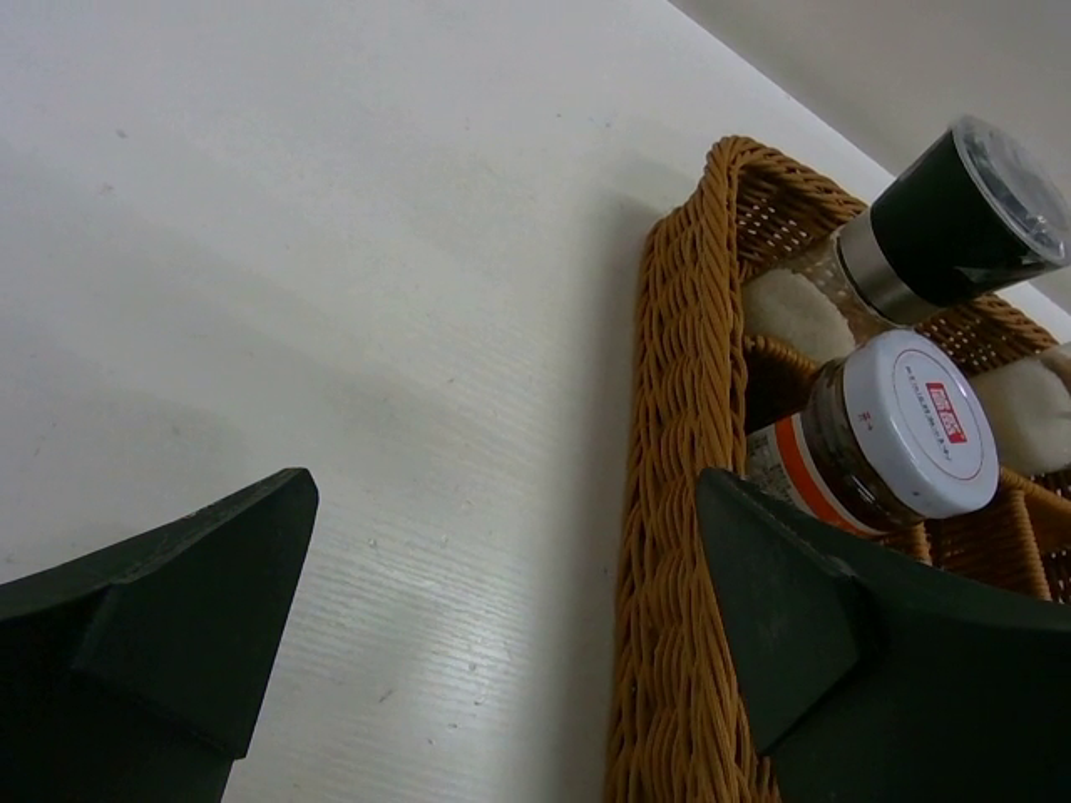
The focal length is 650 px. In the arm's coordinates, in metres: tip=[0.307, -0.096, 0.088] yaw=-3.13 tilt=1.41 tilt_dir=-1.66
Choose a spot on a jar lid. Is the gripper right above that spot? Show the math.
Jar lid: pixel (916, 417)
Where the gripper would land: (388, 563)
Offset right in the image: about 0.125 m
Offset up in the image: about 0.036 m
Image right, in the arm's axes = (cos(yaw), sin(yaw)) = (cos(-3.13), sin(-3.13)) = (-1.000, -0.012)
Image up, in the arm's axes = (-sin(yaw), cos(yaw)) = (0.012, -1.000)
Move = offset right * image right + offset up * image up = 0.125 * (-1.000, -0.012) + 0.036 * (0.012, -1.000) = (-0.125, -0.037) m
New position = tip + move = (0.307, -0.096) + (-0.125, -0.037) = (0.182, -0.133) m
Distance to move = sqrt((-0.125)^2 + (-0.037)^2) = 0.130 m
Lined up (within 0.02 m)? 0.130 >= 0.02, so no
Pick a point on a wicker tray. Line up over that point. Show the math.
Wicker tray: pixel (712, 383)
Where the gripper would land: (388, 563)
Offset right in the image: about 0.089 m
Offset up in the image: about 0.059 m
Image right, in the arm's axes = (cos(yaw), sin(yaw)) = (cos(-3.13), sin(-3.13)) = (-1.000, -0.012)
Image up, in the arm's axes = (-sin(yaw), cos(yaw)) = (0.012, -1.000)
Move = offset right * image right + offset up * image up = 0.089 * (-1.000, -0.012) + 0.059 * (0.012, -1.000) = (-0.088, -0.060) m
New position = tip + move = (0.307, -0.096) + (-0.088, -0.060) = (0.219, -0.156) m
Distance to move = sqrt((-0.088)^2 + (-0.060)^2) = 0.107 m
Lined up before the move (within 0.02 m)? 0.107 >= 0.02, so no
